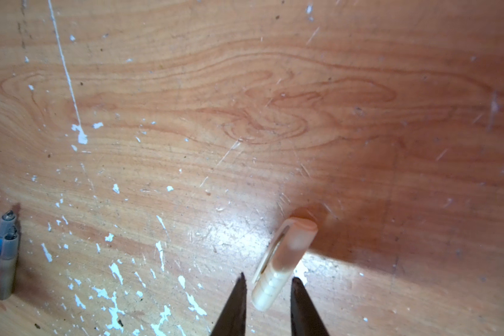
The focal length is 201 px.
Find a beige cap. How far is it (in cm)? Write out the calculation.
Location: (280, 267)
Edge pixels: (252, 303), (305, 218)
Size in pixels = sqrt((305 - 252)^2 + (303 - 218)^2) = 100 px
Real size: about 4.8 cm
Distance from the camera = focal length * real size / size in pixels = 201 * 4.8 / 100 = 9.6 cm
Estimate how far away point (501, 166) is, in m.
0.078
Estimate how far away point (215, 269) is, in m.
0.135
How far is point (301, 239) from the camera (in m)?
0.095
